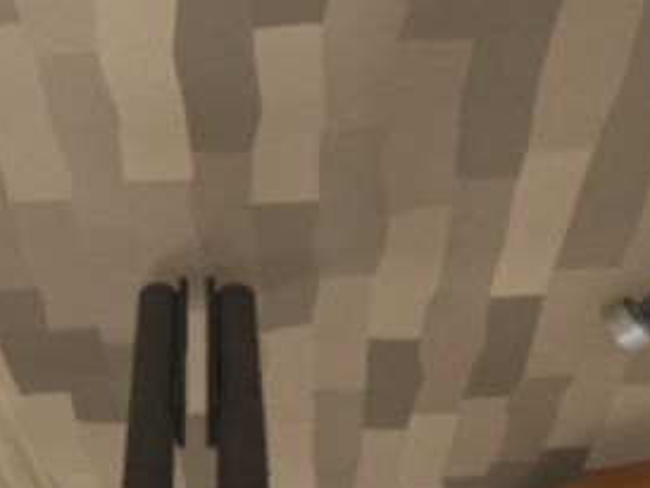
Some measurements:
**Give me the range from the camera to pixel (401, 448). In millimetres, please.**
Roughly 206 millimetres from the viewpoint.

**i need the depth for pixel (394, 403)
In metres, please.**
0.190 metres.

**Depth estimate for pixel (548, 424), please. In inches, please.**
Approximately 8.0 inches.

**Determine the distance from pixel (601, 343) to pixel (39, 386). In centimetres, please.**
Straight line: 12.2 centimetres.

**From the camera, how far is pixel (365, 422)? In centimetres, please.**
Looks like 19.5 centimetres.

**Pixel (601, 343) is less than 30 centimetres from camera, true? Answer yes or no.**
Yes

